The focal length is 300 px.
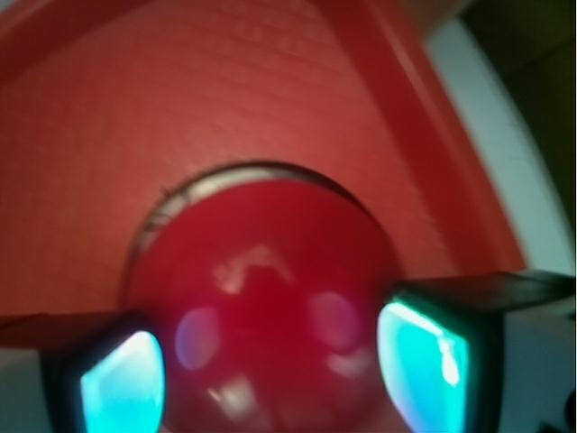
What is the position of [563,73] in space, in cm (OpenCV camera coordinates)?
(12.1, -6.1, 10.6)

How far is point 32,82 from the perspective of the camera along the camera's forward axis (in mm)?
95

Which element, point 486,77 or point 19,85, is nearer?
point 19,85

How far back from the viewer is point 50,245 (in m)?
0.10

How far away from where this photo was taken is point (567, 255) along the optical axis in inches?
4.70

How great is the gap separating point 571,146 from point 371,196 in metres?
0.10

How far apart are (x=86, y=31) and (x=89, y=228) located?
0.07 meters

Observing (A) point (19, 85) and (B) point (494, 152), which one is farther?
(B) point (494, 152)

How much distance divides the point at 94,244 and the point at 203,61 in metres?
0.07

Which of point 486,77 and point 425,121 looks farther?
point 486,77

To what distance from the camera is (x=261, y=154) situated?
102mm

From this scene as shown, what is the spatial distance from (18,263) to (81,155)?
0.04m

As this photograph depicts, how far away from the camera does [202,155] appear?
100mm

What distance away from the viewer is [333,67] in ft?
0.34

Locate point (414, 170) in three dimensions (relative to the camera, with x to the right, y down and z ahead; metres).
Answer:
(0.050, -0.018, 0.105)

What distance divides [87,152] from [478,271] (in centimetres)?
14.1

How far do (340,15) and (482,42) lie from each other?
76 mm

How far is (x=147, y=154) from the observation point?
0.10 metres

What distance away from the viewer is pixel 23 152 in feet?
0.31

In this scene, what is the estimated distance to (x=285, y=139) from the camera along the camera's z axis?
10.3 centimetres

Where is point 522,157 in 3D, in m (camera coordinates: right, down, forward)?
(0.105, -0.027, 0.118)
